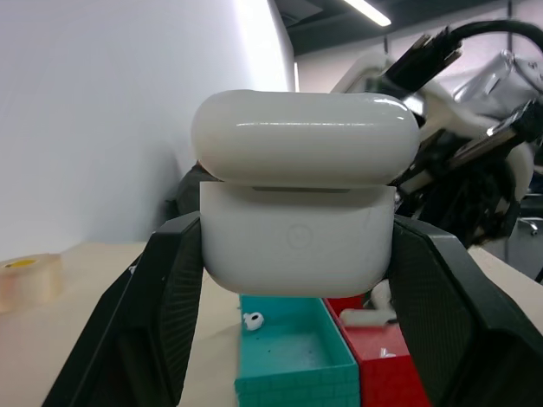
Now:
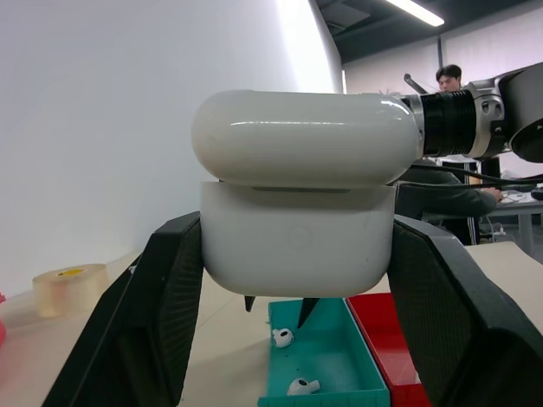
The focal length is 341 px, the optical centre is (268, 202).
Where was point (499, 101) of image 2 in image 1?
moved
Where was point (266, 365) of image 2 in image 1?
[238, 348]
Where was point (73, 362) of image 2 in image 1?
on the gripper
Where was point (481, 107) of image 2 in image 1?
moved
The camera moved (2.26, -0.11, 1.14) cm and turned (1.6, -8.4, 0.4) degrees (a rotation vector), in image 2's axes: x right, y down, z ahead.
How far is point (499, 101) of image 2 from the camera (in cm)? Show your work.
Match in image 1: it moved, so can't triangulate
Depth ≈ 27.9 cm
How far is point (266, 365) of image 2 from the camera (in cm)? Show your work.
Match in image 1: (238, 348)
Lens distortion: small
Corrected for the turn = (238, 348) rotated by (-1.6, 8.4, -0.4) degrees = (289, 359)
Parallax in x = 289 − 266 = 23 px
Pixels from centre = 289 − 268 = 21 px
Depth = (focal length × move right − pixels from centre × move ahead) ÷ parallax = (341 × 2.26 − 21 × 1.14) ÷ 23 = (770.66 − 23.94) ÷ 23 = 746.72 ÷ 23 = 32.5 cm
